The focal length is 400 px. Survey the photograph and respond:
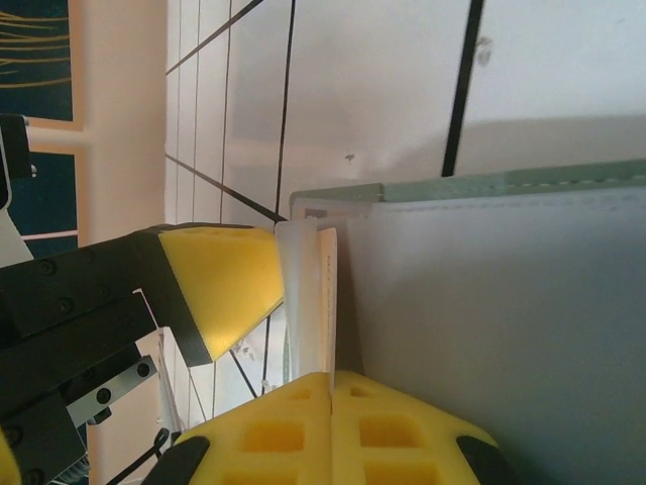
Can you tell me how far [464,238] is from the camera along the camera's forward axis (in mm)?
85

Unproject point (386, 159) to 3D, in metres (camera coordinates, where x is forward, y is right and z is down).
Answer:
(0.108, 0.017, -0.024)

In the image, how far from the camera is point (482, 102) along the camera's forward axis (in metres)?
0.08

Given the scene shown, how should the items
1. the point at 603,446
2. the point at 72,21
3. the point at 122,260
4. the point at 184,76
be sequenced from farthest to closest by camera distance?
the point at 72,21 > the point at 184,76 > the point at 122,260 > the point at 603,446

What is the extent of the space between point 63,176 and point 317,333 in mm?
540

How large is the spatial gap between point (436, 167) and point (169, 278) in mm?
114

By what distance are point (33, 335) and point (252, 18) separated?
174 mm

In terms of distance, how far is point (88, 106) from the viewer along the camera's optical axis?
1.688ft

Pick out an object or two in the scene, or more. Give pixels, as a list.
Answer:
- card [327,303]

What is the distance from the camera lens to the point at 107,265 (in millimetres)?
158

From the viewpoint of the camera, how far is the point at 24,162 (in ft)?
0.46

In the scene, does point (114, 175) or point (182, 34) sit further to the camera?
point (114, 175)

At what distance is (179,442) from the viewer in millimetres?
63

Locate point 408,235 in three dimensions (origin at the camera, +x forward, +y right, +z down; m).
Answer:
(0.100, 0.021, -0.003)

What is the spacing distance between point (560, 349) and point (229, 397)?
238 millimetres

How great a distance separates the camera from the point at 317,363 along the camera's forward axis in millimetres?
125

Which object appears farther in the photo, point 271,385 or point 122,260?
point 271,385

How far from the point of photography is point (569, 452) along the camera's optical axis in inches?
2.59
